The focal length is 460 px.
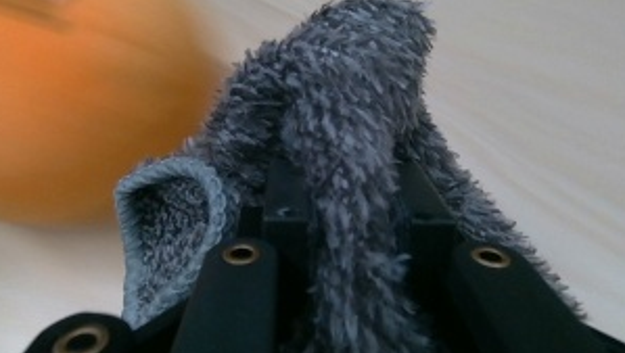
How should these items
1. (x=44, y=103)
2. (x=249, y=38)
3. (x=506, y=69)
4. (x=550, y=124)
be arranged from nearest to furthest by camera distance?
(x=44, y=103) → (x=550, y=124) → (x=506, y=69) → (x=249, y=38)

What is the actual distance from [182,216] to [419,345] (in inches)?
2.06

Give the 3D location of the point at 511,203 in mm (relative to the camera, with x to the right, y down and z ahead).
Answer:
(89, 12, 208)

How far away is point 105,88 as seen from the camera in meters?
0.159

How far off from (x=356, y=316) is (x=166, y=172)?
1.93 inches

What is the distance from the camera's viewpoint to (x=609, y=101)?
0.241m

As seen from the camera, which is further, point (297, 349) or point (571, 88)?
point (571, 88)

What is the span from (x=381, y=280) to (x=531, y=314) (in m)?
0.021

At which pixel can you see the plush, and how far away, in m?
(40, 86), 0.154 m

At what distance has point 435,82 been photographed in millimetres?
257

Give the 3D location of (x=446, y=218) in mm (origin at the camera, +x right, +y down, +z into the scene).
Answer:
(21, 7, 73)

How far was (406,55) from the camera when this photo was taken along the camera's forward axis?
0.085 metres

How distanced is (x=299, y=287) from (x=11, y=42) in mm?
149

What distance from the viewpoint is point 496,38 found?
0.276m

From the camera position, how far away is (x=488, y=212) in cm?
9.9

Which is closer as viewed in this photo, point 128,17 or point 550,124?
point 128,17

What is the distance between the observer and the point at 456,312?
6.7 cm

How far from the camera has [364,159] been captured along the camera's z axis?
0.076 metres
